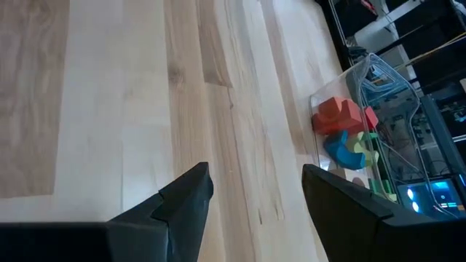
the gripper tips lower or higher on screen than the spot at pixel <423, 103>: lower
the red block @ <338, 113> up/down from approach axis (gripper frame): 40 millimetres down
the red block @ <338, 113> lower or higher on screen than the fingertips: higher
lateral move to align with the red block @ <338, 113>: 140 millimetres to the right
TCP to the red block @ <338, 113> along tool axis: 241 millimetres
